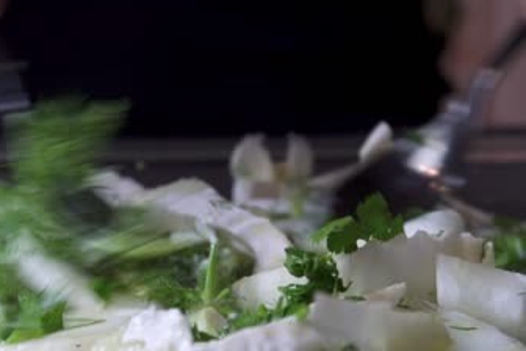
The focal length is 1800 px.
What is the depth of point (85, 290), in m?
0.465
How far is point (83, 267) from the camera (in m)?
0.469
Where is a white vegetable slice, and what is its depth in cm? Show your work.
Location: (218, 218)
Edge pixels: (146, 191), (285, 248)
Size in the image = sqrt((285 - 146)**2 + (248 - 191)**2) = 150 px
True size ~ 4.4 cm
Distance = focal length * true size / size in the image = 1800 * 4.4 / 150 = 52.8 cm
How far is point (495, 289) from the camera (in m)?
0.443
